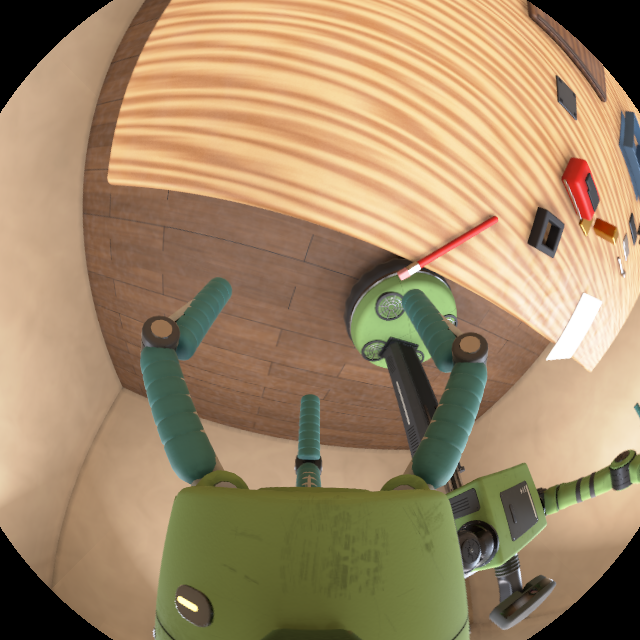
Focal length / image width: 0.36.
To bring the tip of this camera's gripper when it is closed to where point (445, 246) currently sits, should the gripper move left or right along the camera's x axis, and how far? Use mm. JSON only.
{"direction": "right", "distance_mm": 153}

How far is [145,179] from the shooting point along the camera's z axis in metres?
0.184

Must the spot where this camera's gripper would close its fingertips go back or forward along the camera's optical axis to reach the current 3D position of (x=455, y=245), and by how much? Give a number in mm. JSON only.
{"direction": "forward", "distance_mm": 103}

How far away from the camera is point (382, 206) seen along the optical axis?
0.220 meters

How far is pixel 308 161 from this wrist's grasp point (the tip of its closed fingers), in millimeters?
181

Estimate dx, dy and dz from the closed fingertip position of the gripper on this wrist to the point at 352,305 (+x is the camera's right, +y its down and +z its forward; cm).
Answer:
(15.2, -7.6, 91.2)

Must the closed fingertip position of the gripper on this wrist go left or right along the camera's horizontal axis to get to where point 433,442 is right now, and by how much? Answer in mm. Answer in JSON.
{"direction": "right", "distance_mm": 35}

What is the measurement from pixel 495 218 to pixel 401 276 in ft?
0.499

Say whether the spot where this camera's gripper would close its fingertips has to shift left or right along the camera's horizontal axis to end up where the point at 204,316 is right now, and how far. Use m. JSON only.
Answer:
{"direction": "left", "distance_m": 0.042}

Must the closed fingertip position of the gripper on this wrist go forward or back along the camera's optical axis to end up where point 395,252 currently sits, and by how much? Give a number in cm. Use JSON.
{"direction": "forward", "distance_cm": 12.5}

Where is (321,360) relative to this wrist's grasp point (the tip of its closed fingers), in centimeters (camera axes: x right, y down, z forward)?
(1.2, 24.5, 129.8)

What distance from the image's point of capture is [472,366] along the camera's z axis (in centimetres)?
6.3

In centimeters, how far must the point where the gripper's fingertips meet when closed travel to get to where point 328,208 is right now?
15.8

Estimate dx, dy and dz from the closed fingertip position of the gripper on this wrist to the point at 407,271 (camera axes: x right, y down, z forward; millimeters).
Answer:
(106, -67, 124)

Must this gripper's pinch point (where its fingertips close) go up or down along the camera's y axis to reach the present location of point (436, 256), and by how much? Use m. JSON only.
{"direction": "up", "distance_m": 0.085}

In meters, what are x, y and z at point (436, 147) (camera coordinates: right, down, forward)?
(0.126, -0.186, 0.176)

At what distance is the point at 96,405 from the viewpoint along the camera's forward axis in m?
1.253

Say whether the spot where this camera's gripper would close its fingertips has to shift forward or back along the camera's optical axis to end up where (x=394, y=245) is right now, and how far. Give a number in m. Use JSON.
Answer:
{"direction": "forward", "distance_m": 0.116}
